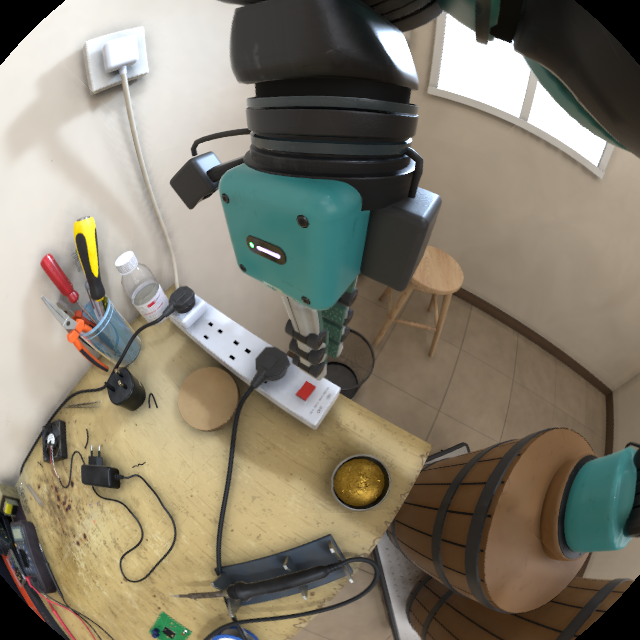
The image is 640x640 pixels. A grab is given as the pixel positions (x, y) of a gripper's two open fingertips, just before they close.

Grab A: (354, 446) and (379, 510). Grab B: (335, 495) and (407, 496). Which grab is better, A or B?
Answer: A

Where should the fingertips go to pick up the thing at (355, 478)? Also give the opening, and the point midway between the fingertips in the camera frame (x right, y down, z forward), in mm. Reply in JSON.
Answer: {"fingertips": [[350, 516], [363, 447]], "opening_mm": 85, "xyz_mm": [42, 184, 236]}

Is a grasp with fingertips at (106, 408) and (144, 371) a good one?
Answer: Yes

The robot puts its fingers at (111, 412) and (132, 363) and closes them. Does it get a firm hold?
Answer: Yes

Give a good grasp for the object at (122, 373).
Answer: [[112, 411], [135, 366]]

